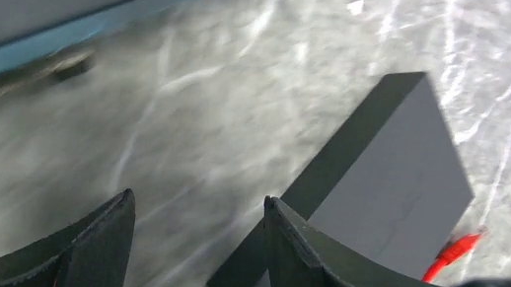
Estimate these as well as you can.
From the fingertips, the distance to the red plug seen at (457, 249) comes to 22 cm.
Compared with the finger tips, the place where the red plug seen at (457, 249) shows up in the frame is lower.
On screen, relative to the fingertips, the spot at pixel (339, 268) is lower.
